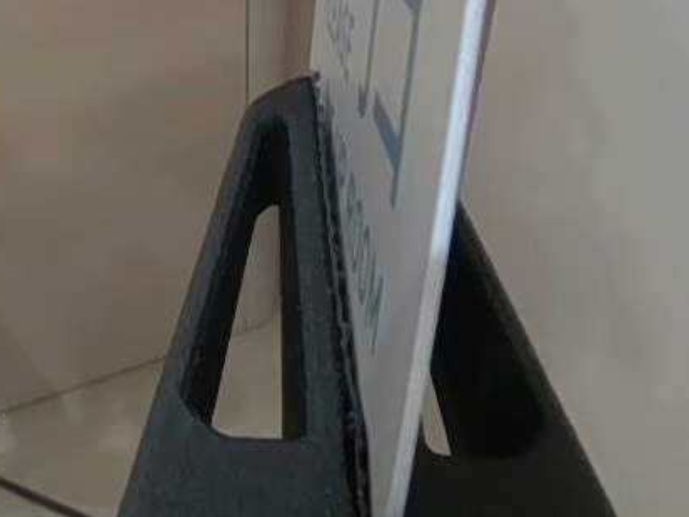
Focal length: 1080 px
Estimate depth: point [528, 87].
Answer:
24.5 in
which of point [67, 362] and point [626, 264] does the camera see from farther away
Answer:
Point [67, 362]
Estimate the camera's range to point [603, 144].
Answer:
22.9 in
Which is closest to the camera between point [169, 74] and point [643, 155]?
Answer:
Point [643, 155]
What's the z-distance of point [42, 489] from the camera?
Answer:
40.6 in
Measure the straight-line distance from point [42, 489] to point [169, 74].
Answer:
16.8 in
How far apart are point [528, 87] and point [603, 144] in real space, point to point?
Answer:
2.5 in
